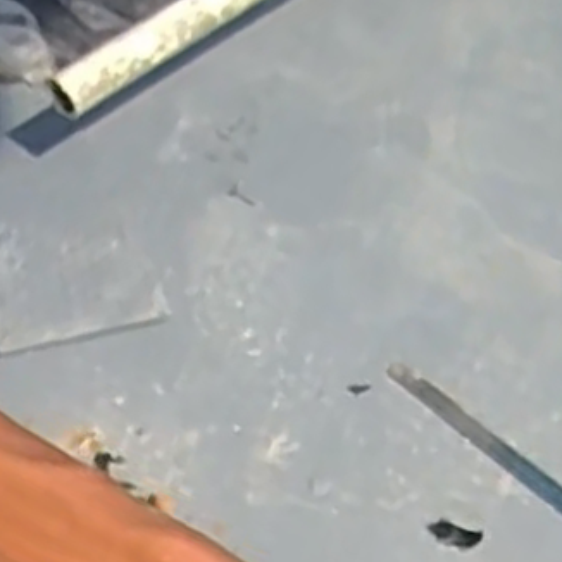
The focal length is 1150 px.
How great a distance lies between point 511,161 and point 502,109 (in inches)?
1.91

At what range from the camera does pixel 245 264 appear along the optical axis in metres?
0.68

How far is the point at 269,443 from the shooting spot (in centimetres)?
60.1

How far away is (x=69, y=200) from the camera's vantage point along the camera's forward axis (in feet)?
2.33

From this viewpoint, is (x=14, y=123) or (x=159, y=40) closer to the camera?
(x=159, y=40)

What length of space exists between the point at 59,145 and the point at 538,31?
33.2 cm

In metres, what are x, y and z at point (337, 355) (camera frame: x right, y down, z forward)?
(0.031, 0.041, 0.633)

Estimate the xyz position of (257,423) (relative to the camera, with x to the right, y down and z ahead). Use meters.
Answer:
(-0.012, 0.075, 0.609)

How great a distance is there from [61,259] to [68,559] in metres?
0.30

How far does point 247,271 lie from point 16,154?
179 millimetres

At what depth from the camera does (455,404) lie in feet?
2.01

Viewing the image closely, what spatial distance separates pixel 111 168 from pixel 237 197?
0.08 meters

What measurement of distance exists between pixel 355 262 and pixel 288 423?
0.384ft

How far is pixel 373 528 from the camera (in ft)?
1.85

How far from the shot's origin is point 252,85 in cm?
77.5

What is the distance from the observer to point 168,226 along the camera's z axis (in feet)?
2.29

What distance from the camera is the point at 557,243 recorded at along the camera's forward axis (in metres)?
0.68

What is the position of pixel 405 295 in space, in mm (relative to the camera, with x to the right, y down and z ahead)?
(72, 8, 662)

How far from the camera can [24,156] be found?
735mm
